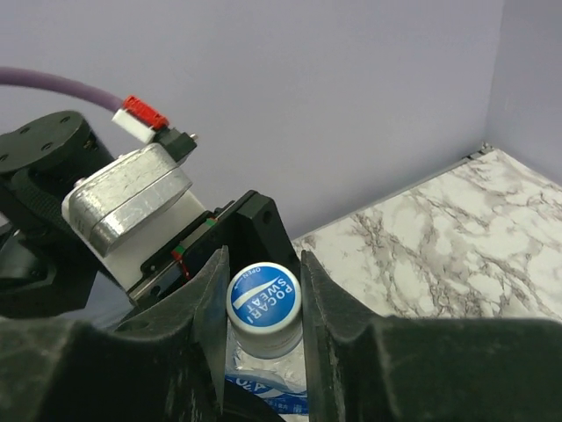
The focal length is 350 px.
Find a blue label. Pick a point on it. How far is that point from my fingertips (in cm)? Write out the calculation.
Where the fingertips would meet: pixel (270, 258), depth ≈ 14.9 cm
Blue label: pixel (262, 296), depth ≈ 11.9 cm
Ahead = object depth - fingertip depth = 11.9 - 14.9 = -3.0 cm
Right of the fingertips ≈ -0.2 cm
Down from the fingertips ≈ 0.9 cm
Distance = √(ahead² + right² + down²) = √((-3.0)² + (-0.2)² + 0.9²) = 3.1 cm
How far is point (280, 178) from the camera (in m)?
0.678
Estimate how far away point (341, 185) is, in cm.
74.4
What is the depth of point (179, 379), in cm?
6.0
